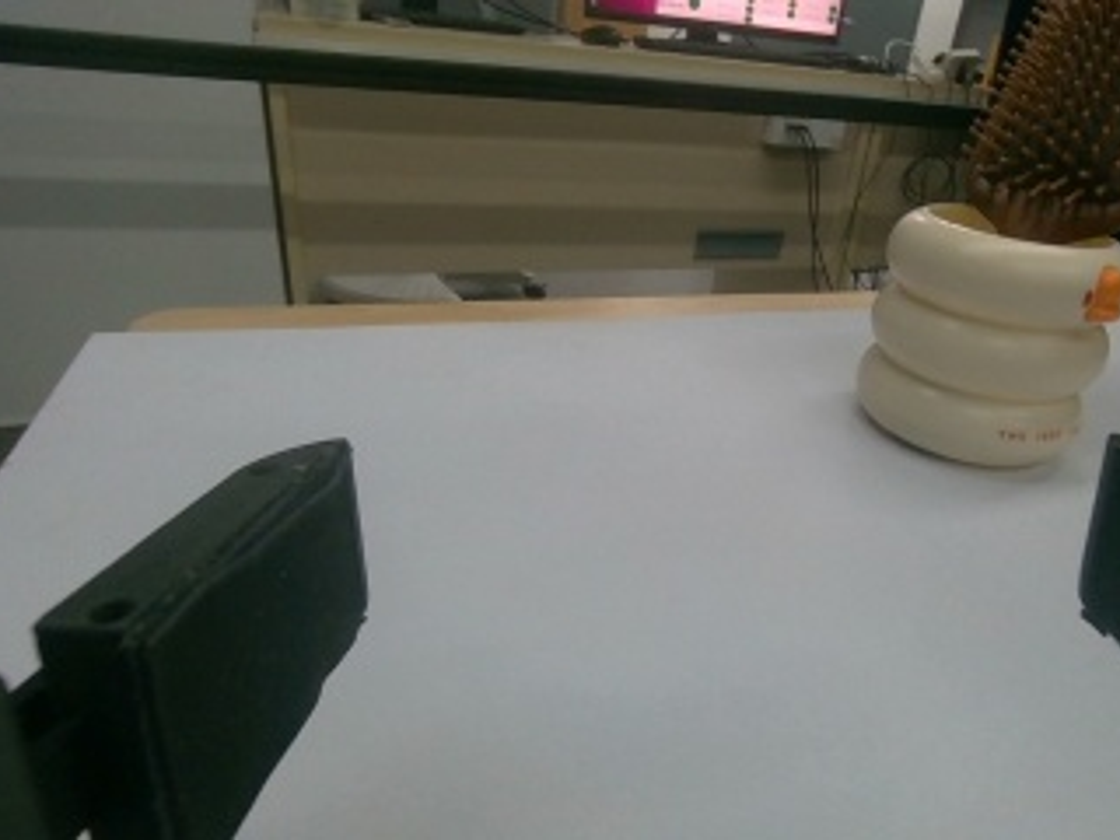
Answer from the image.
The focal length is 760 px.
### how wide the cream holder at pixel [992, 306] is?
I'd estimate 9.8 cm.

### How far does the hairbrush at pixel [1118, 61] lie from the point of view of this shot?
31.5 cm from the camera.

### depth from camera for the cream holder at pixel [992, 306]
Somewhere near 30.3 cm.

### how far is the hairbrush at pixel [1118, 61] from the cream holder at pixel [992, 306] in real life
roughly 12.1 cm

